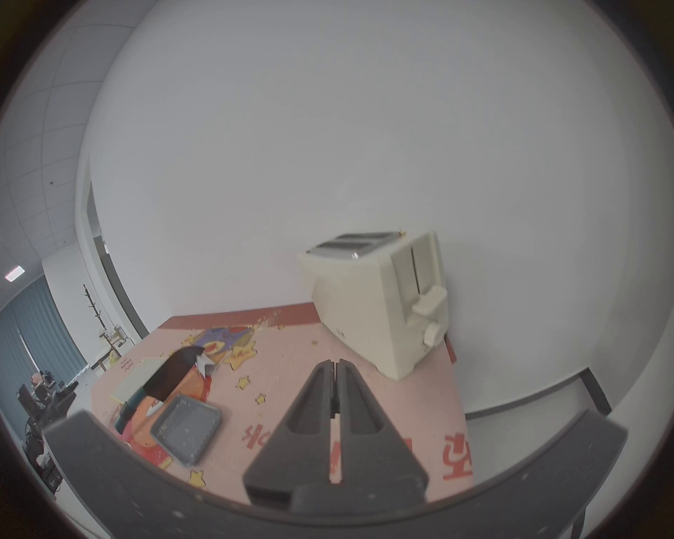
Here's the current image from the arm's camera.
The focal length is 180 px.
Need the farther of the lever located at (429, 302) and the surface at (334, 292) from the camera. surface at (334, 292)
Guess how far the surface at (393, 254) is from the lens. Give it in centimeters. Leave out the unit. 17.2
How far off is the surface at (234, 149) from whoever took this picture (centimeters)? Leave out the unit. 36.3
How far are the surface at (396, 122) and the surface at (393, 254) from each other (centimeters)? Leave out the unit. 28.6
